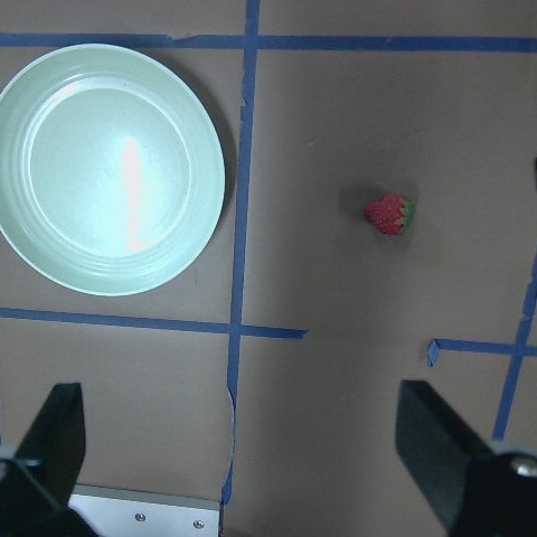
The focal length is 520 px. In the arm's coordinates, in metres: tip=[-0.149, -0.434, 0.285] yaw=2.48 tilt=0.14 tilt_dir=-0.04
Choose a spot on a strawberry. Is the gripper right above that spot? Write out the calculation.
Strawberry: pixel (389, 213)
Where the gripper would land: (260, 216)
Error right in the picture ~ 0.097 m
Error up in the picture ~ 0.007 m
Picture right, in the arm's axes = (cos(yaw), sin(yaw)) = (cos(2.48), sin(2.48)) = (-0.789, 0.614)
Picture up, in the arm's axes = (-sin(yaw), cos(yaw)) = (-0.614, -0.789)
Move = error right * picture right + error up * picture up = 0.097 * (-0.789, 0.614) + 0.007 * (-0.614, -0.789) = (-0.081, 0.054) m
Target = tip + move = (-0.149, -0.434) + (-0.081, 0.054) = (-0.230, -0.380) m
Length of the move = sqrt((-0.081)**2 + 0.054**2) = 0.097 m
Lined up (within 0.02 m)? 0.097 >= 0.02, so no
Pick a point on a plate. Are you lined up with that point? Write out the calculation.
Plate: pixel (104, 168)
Where the gripper would land: (260, 216)
Error right in the picture ~ -0.126 m
Error up in the picture ~ 0.040 m
Picture right, in the arm's axes = (cos(yaw), sin(yaw)) = (cos(2.48), sin(2.48)) = (-0.789, 0.614)
Picture up, in the arm's axes = (-sin(yaw), cos(yaw)) = (-0.614, -0.789)
Move = error right * picture right + error up * picture up = -0.126 * (-0.789, 0.614) + 0.040 * (-0.614, -0.789) = (0.075, -0.109) m
Target = tip + move = (-0.149, -0.434) + (0.075, -0.109) = (-0.074, -0.543) m
Length of the move = sqrt(0.075**2 + (-0.109)**2) = 0.132 m
Lined up (within 0.02 m)? 0.132 >= 0.02, so no
